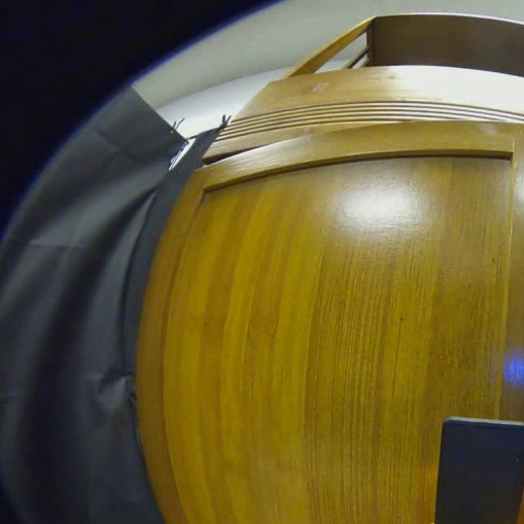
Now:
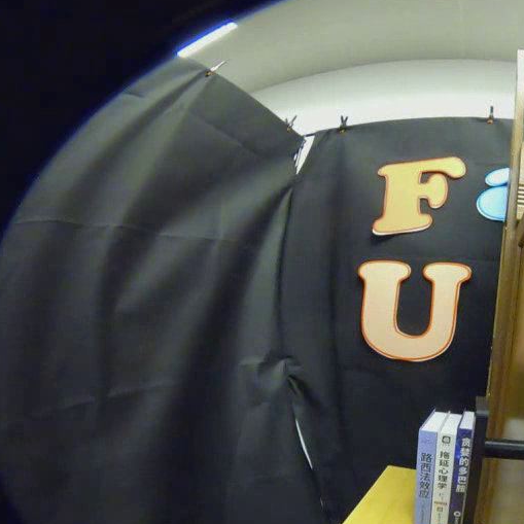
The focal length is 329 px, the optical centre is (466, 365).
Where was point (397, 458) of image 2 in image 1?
hidden
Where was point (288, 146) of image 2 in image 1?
[168, 149]
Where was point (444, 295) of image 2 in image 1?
hidden
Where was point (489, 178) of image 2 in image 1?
hidden
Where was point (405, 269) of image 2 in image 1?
hidden
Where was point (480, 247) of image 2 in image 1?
hidden
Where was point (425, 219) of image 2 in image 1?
hidden
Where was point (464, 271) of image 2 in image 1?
hidden
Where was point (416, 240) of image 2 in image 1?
hidden
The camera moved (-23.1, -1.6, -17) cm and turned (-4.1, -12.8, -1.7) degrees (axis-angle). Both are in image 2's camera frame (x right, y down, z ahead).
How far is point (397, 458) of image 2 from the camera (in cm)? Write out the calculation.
In image 1: hidden, so can't triangulate
Depth by eye: about 97.4 cm
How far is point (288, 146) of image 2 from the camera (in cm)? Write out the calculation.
In image 1: (168, 149)
Lens distortion: too large to triangulate
Depth by eye: about 76.7 cm
